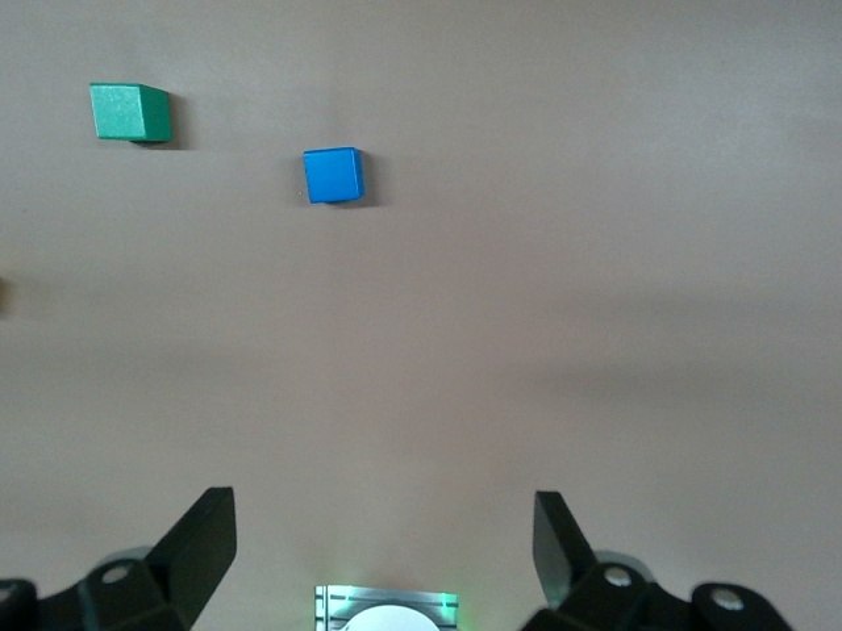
> Is the blue block near 334,170 too wide relative to a 3 cm gripper opening?
yes
> Which horizontal direction does the blue block near 334,170 take toward the green block near 129,111 in this image, right or left?
left
